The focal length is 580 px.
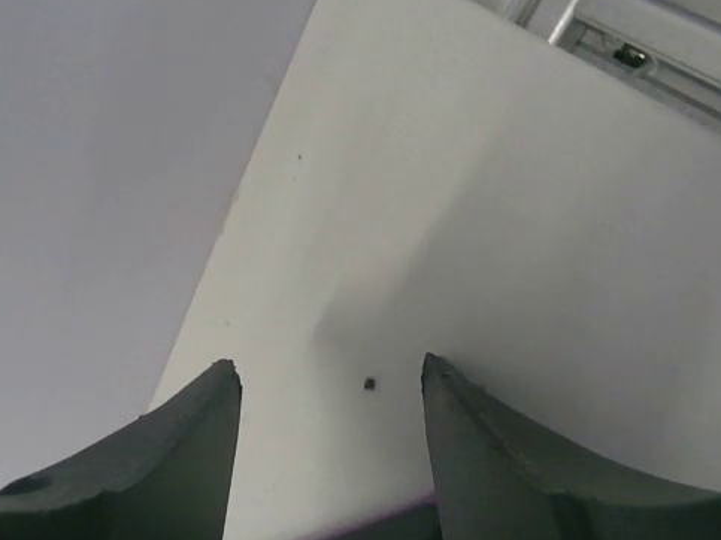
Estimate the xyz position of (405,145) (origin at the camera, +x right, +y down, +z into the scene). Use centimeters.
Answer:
(1.2, -3.3, 15.9)

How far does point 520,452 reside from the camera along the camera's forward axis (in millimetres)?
85

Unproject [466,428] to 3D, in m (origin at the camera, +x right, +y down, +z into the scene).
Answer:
(0.018, 0.027, 0.098)

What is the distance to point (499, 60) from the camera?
5.53 inches

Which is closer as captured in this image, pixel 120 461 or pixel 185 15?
pixel 120 461

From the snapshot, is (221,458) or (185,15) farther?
(185,15)

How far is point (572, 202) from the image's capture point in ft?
0.422

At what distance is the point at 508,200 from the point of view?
0.139 m

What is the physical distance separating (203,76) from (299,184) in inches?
1.73

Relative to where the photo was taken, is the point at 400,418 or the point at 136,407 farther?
the point at 136,407

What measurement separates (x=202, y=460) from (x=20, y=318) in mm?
131

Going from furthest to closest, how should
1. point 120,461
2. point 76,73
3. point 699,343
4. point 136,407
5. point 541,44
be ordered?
point 136,407, point 76,73, point 541,44, point 699,343, point 120,461

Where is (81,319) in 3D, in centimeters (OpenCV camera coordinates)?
(-10.4, 1.9, 21.2)

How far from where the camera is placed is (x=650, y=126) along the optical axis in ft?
0.389

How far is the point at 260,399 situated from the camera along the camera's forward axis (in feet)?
0.661

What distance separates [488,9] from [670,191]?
0.065 metres

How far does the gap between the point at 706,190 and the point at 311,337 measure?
0.114m

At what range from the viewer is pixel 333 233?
0.177m

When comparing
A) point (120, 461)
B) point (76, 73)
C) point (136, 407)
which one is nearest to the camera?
point (120, 461)

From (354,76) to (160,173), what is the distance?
7.3 centimetres

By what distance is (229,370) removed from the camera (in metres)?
0.135

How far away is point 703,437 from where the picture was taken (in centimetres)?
11.1

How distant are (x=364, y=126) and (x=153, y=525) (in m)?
0.123
